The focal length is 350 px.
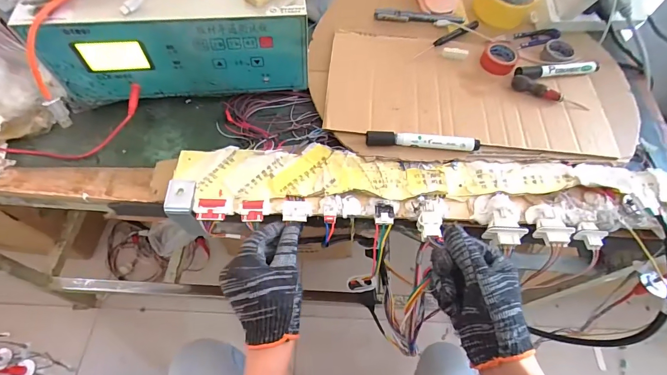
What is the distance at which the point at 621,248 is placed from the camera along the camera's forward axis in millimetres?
557

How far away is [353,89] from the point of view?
494 mm

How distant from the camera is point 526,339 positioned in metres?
0.31

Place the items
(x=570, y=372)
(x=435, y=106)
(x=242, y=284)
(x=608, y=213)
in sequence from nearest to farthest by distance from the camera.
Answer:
(x=242, y=284), (x=608, y=213), (x=435, y=106), (x=570, y=372)

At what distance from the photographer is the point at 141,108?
487 millimetres

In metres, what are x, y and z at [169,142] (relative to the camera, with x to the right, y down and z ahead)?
(-0.217, -0.060, 0.469)

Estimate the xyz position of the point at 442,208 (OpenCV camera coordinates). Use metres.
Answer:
(0.128, 0.025, 0.415)

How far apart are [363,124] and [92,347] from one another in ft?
3.52

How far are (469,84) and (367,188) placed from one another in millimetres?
231

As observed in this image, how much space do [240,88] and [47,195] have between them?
0.27m

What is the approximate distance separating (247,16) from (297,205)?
0.22 meters

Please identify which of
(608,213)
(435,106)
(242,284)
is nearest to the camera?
(242,284)

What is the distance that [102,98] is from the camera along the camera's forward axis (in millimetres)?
464

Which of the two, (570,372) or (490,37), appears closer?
(490,37)

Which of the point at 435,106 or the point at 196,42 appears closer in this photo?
the point at 196,42

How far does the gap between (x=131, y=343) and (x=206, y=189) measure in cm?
87.9

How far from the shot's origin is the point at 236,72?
46.2cm

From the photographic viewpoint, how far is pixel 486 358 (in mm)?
317

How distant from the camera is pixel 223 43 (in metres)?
0.42

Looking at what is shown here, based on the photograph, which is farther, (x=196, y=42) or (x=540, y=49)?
(x=540, y=49)

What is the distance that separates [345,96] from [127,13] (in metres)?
0.27

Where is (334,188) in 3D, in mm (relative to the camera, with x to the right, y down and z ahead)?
(1, 1, 420)

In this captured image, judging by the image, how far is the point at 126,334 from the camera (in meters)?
1.04
